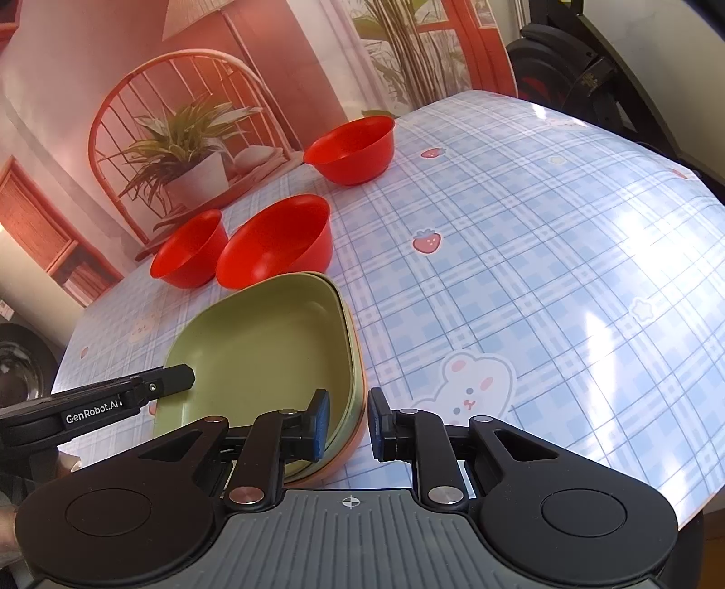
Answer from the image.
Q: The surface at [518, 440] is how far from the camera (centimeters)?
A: That's 7.4 cm.
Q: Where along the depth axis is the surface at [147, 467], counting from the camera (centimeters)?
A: It's about 5.9 cm away.
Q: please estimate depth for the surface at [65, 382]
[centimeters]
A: Close to 43.0 cm.
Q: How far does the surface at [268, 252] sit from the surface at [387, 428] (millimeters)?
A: About 270 mm, straight-line.
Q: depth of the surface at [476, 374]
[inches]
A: The depth is 7.4 in.
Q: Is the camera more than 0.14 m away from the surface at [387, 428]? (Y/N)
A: N
